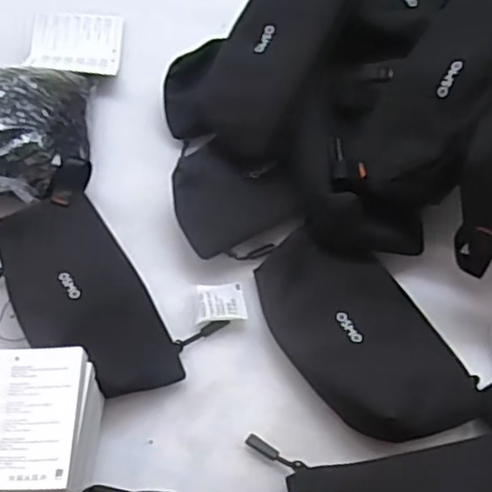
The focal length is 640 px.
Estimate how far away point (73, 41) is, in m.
0.641
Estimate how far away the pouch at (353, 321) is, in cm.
46.0
